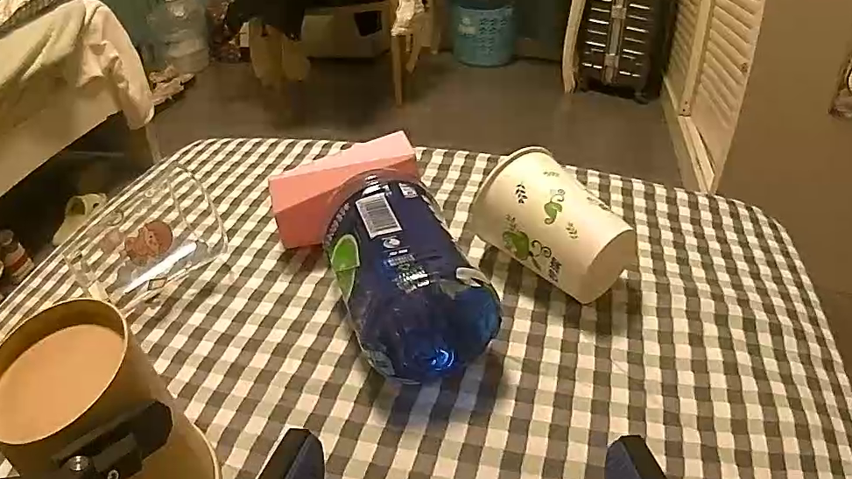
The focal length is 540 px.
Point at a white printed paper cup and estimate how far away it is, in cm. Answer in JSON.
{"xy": [531, 208], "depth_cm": 29.6}
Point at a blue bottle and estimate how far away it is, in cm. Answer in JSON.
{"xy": [424, 311], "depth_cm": 23.3}
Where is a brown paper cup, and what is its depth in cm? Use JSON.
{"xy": [69, 367], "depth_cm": 15.8}
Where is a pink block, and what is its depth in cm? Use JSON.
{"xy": [302, 193], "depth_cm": 31.6}
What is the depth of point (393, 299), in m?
0.227
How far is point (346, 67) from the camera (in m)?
2.194
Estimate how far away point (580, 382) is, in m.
0.268
